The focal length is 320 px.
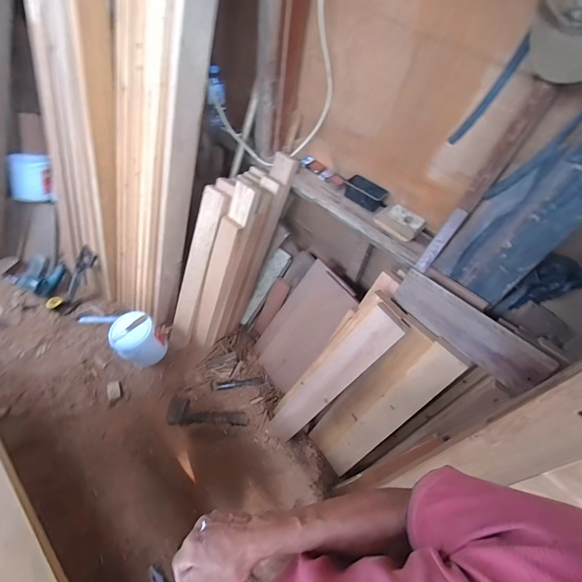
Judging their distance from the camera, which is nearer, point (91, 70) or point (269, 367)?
point (91, 70)

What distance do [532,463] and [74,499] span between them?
1.336 meters

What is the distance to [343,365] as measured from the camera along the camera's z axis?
1.011m

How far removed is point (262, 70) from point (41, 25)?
720 mm

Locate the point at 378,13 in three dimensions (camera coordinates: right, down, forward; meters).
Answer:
(0.228, -0.723, 0.822)

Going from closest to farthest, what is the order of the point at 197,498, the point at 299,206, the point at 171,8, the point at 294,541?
the point at 294,541, the point at 171,8, the point at 197,498, the point at 299,206

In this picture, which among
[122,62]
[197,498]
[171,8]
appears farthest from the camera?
[197,498]

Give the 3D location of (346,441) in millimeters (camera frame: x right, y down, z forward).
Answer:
(206, 557, 1166)

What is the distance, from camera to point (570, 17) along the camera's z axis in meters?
0.485

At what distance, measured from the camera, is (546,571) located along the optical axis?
175 millimetres

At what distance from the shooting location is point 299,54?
1.012 metres

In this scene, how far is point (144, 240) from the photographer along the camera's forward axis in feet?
4.271

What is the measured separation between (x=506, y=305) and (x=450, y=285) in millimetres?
165

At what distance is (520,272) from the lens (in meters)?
0.801

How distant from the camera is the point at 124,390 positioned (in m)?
1.349

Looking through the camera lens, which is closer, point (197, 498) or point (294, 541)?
point (294, 541)

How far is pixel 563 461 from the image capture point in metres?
0.515

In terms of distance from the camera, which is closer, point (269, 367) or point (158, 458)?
point (158, 458)

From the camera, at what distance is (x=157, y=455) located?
48.20 inches

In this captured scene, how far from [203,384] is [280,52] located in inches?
49.91

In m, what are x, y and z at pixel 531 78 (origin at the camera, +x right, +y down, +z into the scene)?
(0.470, -0.415, 0.616)

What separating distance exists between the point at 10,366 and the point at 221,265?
106.8 cm

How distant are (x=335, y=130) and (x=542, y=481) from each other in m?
1.089
